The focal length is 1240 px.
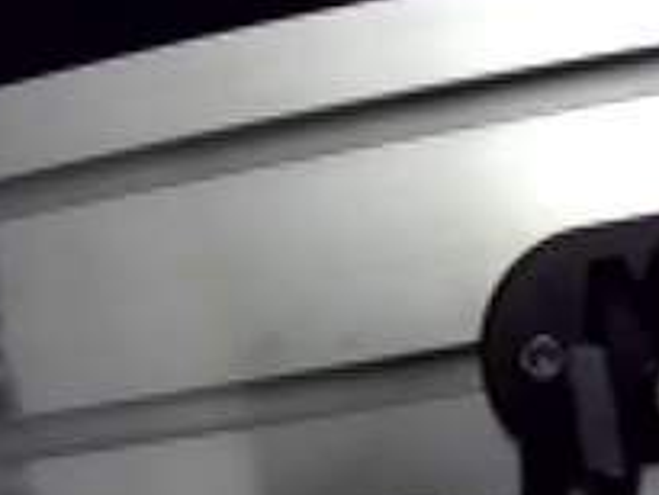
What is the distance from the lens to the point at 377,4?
9.55 inches

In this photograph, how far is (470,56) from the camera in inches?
9.32

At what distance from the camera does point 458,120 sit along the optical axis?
0.243 meters

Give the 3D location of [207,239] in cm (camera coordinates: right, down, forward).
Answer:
(-2.4, -0.2, 24.6)

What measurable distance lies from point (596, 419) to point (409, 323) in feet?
0.279

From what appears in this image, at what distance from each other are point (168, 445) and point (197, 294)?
3.1 cm

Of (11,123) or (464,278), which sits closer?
(464,278)

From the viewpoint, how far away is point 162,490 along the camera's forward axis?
244 millimetres

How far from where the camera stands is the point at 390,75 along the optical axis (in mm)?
240

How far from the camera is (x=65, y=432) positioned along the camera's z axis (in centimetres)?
25.6

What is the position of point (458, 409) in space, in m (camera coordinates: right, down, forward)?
(0.024, 0.031, 0.232)

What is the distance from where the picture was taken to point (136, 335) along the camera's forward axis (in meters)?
0.248

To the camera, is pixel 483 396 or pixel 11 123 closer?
pixel 483 396

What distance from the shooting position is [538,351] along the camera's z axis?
0.220 meters

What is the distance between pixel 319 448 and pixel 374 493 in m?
0.014

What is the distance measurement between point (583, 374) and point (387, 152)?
0.085 m

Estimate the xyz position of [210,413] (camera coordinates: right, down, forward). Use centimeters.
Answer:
(-2.4, 3.3, 24.9)

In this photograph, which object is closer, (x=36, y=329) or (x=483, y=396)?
(x=483, y=396)

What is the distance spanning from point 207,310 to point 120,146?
1.52 inches

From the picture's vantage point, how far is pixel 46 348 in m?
0.252

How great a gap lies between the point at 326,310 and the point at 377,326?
1.1 centimetres
